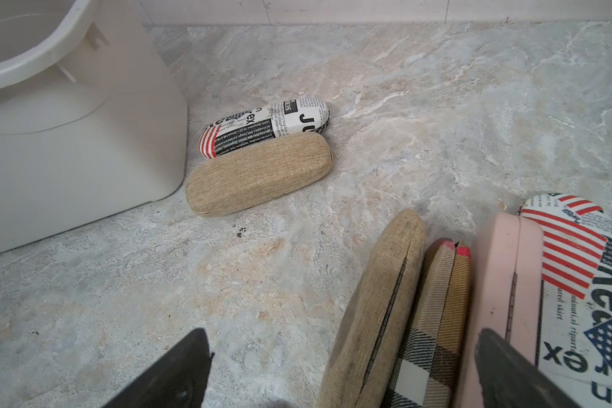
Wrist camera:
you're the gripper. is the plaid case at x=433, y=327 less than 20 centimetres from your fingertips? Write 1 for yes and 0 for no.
1

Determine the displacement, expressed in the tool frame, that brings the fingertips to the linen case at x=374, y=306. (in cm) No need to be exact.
right 2 centimetres, down 6 centimetres, forward 7 centimetres

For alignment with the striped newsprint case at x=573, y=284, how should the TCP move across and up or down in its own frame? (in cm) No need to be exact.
right 16 centimetres, down 5 centimetres

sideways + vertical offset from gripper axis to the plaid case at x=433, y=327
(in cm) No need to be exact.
right 6 centimetres, down 6 centimetres

